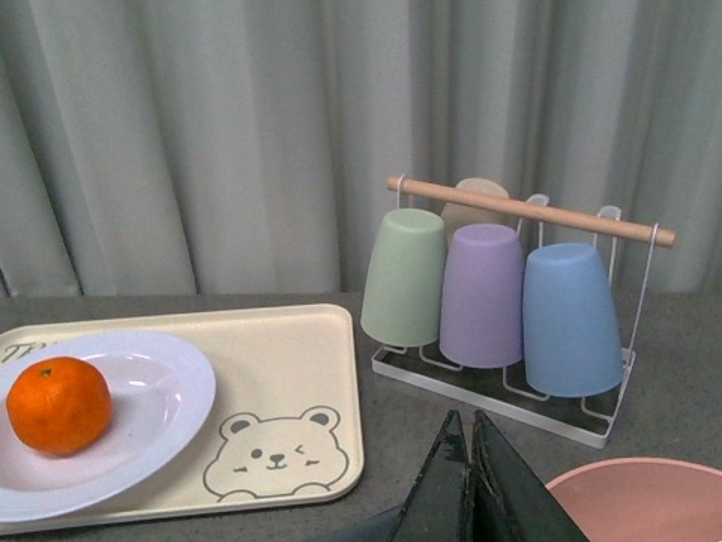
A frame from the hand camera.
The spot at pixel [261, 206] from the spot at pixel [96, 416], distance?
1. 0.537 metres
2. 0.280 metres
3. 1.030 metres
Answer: 2
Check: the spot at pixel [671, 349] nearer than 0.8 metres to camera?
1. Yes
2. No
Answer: 1
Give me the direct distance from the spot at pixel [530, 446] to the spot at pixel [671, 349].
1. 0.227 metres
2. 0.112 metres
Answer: 1
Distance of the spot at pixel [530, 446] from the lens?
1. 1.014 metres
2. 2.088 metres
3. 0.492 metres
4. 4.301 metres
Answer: 3
